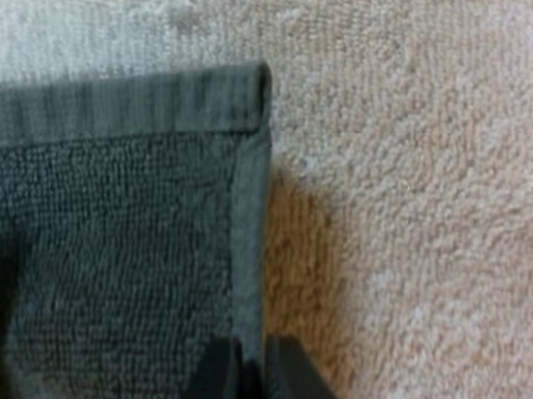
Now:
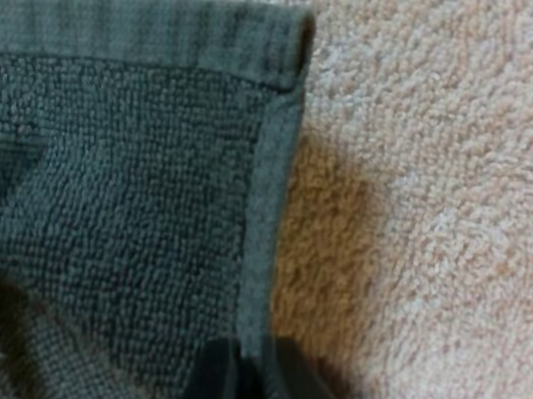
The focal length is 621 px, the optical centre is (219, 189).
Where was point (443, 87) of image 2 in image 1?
[411, 191]
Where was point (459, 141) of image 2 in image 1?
[429, 240]
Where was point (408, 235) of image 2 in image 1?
[387, 330]
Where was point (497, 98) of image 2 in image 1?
[462, 201]
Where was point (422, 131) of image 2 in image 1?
[394, 231]
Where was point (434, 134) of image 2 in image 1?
[405, 235]
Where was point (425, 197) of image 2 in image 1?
[400, 293]
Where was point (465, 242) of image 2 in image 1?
[441, 335]
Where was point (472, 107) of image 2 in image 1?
[438, 209]
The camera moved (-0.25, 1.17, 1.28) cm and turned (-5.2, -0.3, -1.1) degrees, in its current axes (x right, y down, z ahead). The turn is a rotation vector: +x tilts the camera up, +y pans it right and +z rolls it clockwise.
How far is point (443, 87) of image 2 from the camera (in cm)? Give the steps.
Same point in image 1: (411, 191)
Lens distortion: small
Corrected for the turn = (411, 191) rotated by (5.2, 0.3, 1.1) degrees = (416, 138)
Parallax in y = 138 - 87 = 51 px
Pixels from centre = 138 - 189 = -51 px
Depth = (focal length * move down - pixels from centre * move ahead) / parallax = (621 * 1.17 - (-51) * 1.28) / 51 = (726.57 - (-65.28)) / 51 = 791.85 / 51 = 15.5 cm
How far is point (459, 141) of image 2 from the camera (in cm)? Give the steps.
Same point in image 1: (429, 240)
Lens distortion: small
Corrected for the turn = (429, 240) rotated by (5.2, 0.3, 1.1) degrees = (431, 188)
Parallax in y = 188 - 141 = 47 px
Pixels from centre = 188 - 189 = -1 px
Depth = (focal length * move down - pixels from centre * move ahead) / parallax = (621 * 1.17 - (-1) * 1.28) / 47 = (726.57 - (-1.28)) / 47 = 727.85 / 47 = 15.5 cm
